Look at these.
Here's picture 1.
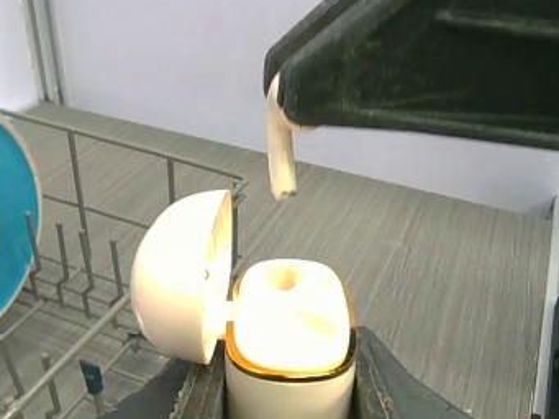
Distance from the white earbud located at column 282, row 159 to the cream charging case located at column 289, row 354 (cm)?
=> 5.5
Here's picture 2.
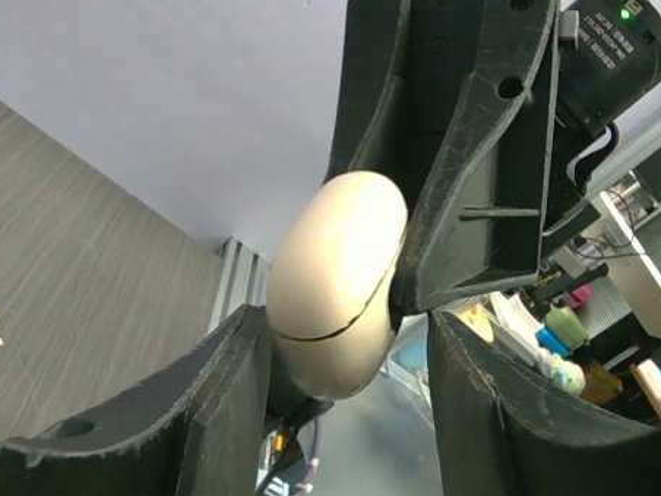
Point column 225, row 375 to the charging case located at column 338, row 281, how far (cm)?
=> 3.0
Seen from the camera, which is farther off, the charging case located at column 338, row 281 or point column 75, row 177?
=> point column 75, row 177
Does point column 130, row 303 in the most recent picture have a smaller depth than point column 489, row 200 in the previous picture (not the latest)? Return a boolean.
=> True
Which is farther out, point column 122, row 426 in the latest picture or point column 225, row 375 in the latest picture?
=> point column 225, row 375 in the latest picture
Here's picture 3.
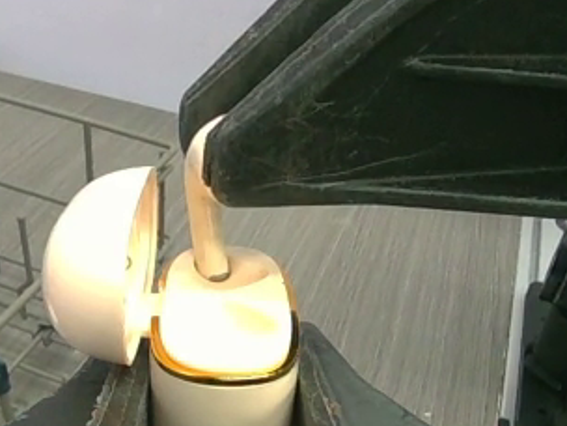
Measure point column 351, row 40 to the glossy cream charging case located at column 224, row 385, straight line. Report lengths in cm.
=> 5.6
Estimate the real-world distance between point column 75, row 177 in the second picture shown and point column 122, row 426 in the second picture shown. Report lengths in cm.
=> 64.9
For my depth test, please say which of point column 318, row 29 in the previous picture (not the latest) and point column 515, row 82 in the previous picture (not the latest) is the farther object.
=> point column 318, row 29 in the previous picture (not the latest)
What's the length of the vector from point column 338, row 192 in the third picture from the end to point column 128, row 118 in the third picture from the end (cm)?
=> 36.3
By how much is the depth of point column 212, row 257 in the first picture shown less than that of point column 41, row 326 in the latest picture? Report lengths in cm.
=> 40.7
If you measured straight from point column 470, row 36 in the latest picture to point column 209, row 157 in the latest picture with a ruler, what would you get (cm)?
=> 4.6
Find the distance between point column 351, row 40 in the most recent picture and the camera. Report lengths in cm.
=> 11.5
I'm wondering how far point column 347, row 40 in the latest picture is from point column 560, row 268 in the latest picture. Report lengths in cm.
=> 39.8
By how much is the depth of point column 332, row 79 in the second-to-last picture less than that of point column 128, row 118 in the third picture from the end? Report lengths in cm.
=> 25.3
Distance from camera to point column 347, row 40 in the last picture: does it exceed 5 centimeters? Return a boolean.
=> True
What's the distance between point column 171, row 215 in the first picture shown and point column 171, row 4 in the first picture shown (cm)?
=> 78.7
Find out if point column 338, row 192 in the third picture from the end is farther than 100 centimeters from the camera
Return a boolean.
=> False
